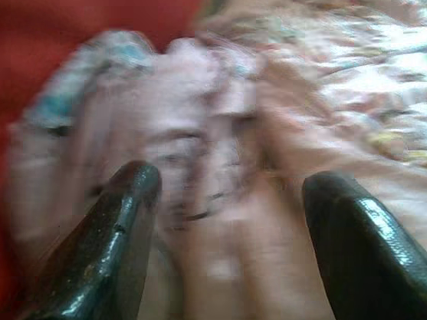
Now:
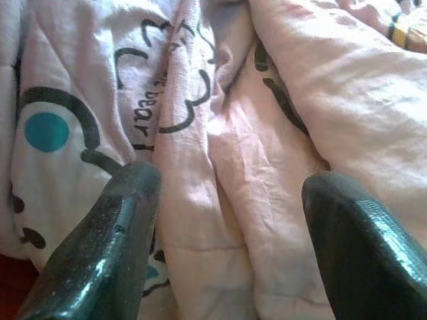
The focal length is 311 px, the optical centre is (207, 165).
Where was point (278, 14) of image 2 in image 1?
[280, 130]
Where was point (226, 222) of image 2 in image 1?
[244, 294]
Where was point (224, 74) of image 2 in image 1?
[240, 173]
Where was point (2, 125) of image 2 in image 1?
[73, 210]
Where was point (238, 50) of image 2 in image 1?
[251, 155]
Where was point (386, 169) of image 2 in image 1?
hidden
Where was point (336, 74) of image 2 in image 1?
hidden
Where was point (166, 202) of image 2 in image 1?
[194, 275]
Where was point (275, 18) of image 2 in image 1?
[278, 132]
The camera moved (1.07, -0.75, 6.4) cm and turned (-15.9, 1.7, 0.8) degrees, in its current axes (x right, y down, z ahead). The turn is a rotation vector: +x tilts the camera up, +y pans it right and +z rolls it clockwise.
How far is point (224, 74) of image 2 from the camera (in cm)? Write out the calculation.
In image 1: (240, 173)
Lens distortion: small
Corrected for the turn = (240, 173) rotated by (15.9, -1.7, -0.8) degrees = (231, 85)
Parallax in y = 85 − 74 = 11 px
Pixels from centre = 85 − 165 = -80 px
Depth = (focal length × move down − pixels from centre × move ahead) / parallax = (311 × (-0.75) − (-80) × 6.4) / 11 = (-233.25 − (-512)) / 11 = 278.75 / 11 = 25.3 cm
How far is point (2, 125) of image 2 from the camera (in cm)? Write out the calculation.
In image 1: (73, 210)
Lens distortion: small
Corrected for the turn = (73, 210) rotated by (15.9, -1.7, -0.8) degrees = (62, 125)
Parallax in x = 62 − 2 = 60 px
Pixels from centre = 62 − 207 = -145 px
Depth = (focal length × move right − pixels from centre × move ahead) / parallax = (311 × 1.07 − (-145) × 6.4) / 60 = (332.77 − (-928)) / 60 = 1260.77 / 60 = 21.0 cm
